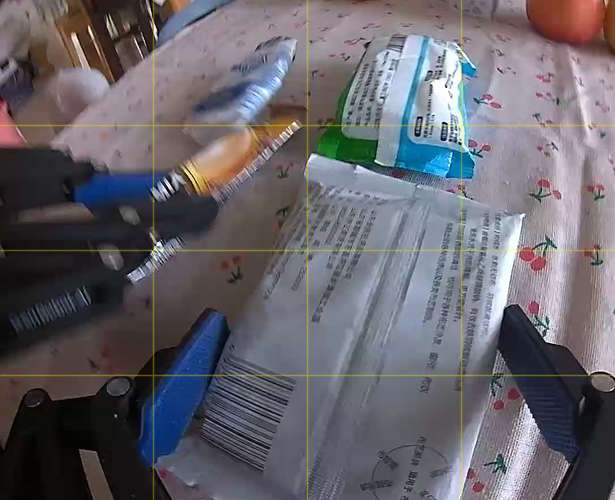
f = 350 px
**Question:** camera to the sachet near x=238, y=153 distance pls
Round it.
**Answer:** 6 inches

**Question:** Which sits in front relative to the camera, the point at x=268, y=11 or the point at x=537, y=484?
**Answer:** the point at x=537, y=484

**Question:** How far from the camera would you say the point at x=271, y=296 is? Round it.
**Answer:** 4 inches

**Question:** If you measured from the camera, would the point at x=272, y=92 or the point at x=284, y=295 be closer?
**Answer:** the point at x=284, y=295

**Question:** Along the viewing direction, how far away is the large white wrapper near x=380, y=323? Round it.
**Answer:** 4 inches

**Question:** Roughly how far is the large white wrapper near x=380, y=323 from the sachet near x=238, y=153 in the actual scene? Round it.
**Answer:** 4 inches

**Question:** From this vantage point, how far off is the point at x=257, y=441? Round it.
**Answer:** 3 inches

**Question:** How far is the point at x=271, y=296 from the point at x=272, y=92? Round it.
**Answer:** 5 inches

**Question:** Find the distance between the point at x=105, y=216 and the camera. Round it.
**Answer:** 4 inches

